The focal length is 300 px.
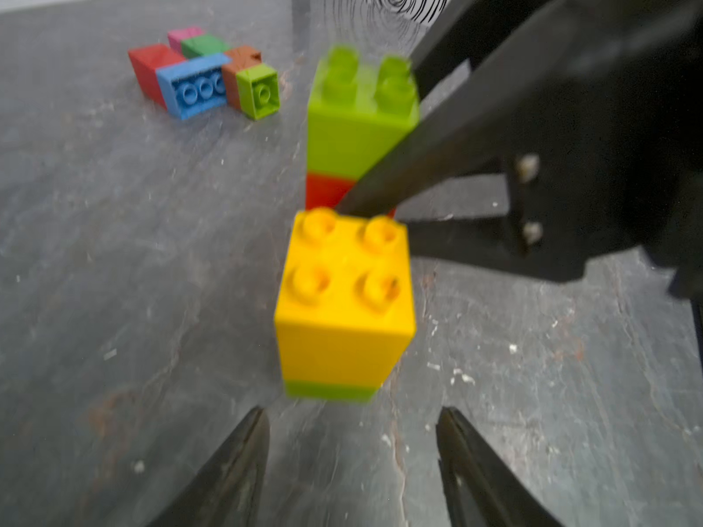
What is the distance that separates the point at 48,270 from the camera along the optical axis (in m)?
0.165

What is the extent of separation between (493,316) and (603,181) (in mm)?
139

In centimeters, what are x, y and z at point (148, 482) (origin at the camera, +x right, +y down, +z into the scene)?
(-8.2, 8.3, 12.0)

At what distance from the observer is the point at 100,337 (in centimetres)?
14.9

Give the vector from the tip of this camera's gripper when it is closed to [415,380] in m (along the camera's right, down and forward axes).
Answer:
(0.034, 0.008, 0.064)

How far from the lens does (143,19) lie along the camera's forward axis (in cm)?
36.8

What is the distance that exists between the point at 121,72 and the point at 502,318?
399mm

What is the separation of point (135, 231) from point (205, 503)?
7.03 inches

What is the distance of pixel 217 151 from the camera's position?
244 mm

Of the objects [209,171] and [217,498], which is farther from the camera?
[209,171]

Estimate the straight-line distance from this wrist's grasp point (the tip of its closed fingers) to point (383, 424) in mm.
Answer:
56

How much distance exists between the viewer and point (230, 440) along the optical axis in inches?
3.17

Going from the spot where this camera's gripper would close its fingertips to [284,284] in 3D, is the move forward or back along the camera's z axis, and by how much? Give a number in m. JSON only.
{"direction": "back", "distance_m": 0.026}

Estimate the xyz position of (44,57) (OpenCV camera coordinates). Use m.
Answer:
(-0.296, -0.186, 0.287)

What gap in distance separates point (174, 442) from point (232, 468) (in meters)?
0.080

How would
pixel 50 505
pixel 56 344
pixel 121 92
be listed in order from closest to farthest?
pixel 50 505
pixel 56 344
pixel 121 92

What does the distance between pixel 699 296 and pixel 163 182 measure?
27.1 centimetres

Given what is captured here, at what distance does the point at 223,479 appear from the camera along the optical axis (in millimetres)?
67

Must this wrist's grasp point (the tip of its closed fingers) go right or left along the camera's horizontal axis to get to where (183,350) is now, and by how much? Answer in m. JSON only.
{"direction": "left", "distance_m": 0.086}

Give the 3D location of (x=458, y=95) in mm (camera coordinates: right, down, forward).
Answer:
(25, -38, 70)

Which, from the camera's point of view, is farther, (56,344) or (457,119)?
(56,344)

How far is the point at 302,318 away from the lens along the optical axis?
2.58 inches

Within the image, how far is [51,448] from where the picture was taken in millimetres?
121

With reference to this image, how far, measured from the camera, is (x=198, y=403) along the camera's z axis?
13.8cm

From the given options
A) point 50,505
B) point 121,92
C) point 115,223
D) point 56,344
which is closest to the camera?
point 50,505

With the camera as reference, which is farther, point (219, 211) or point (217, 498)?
point (219, 211)
